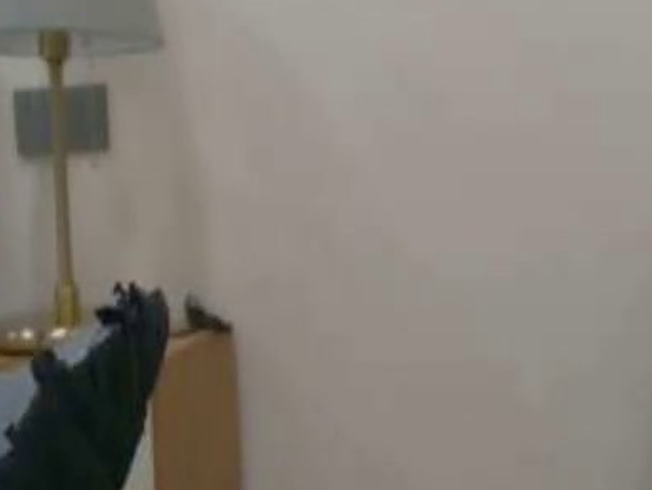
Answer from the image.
Input: Camera-to-spot at pixel (x=504, y=72) range (metres)? Leave out the unit.
Output: 1.4
Input: Say the depth of the spot at pixel (x=343, y=151). (in metres) Leave out the unit.
Output: 1.4
Input: The spot at pixel (x=387, y=489) — depth (metres)? Leave out the unit.
Output: 1.4
Input: What's the camera depth reading for the spot at pixel (x=433, y=62) (metres)? Leave out the unit.
Output: 1.4
Input: How far off is the spot at pixel (x=241, y=126) from the spot at pixel (x=435, y=35) (metres)? Leave out the unit.
Output: 0.4
